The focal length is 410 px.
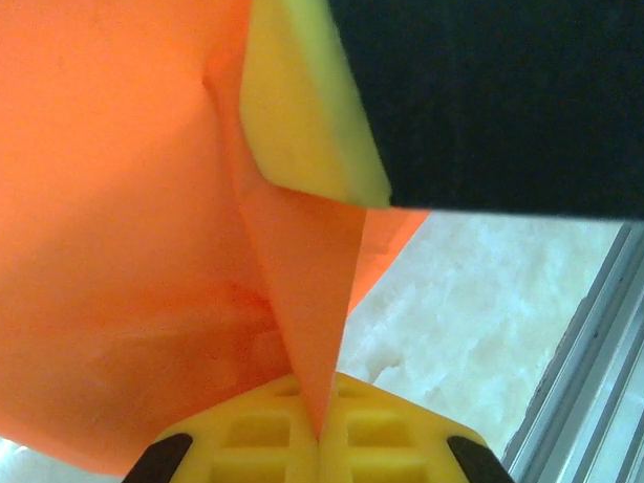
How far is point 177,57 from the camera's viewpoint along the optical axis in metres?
0.14

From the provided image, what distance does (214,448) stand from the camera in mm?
61

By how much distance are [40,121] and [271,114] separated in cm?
9.6

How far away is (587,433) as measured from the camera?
23.4 centimetres

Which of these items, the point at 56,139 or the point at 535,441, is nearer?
the point at 56,139

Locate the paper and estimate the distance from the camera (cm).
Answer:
[113, 197], 12.9 cm

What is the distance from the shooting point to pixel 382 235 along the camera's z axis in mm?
190

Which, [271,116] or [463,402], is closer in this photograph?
[271,116]

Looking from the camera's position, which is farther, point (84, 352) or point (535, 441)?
point (535, 441)

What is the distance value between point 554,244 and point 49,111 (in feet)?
0.84

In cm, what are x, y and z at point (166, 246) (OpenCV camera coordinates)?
(-5.2, 0.2, 13.8)

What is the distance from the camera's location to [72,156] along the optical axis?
123mm

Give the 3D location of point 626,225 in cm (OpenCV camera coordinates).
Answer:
(20.7, -1.1, 28.0)

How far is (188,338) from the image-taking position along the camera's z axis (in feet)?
0.46

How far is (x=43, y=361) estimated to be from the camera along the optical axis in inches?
4.73

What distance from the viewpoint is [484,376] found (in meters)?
0.21

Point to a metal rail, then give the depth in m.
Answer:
(596,333), 0.250 m

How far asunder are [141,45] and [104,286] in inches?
3.07

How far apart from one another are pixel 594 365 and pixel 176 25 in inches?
10.93
